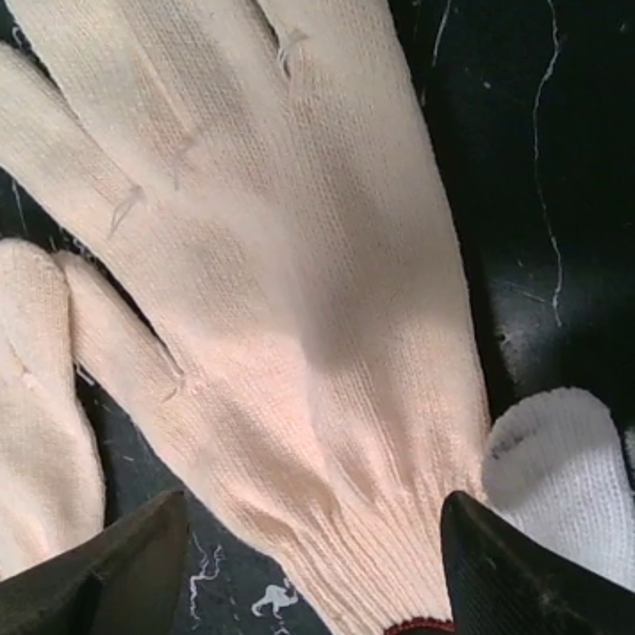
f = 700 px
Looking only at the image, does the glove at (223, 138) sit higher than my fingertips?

Yes.

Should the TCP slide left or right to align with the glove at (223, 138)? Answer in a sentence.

Pretty sure it's left.

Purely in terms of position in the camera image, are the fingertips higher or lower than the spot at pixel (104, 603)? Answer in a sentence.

The fingertips are higher in the camera image.

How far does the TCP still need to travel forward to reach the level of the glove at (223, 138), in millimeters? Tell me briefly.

65mm more.

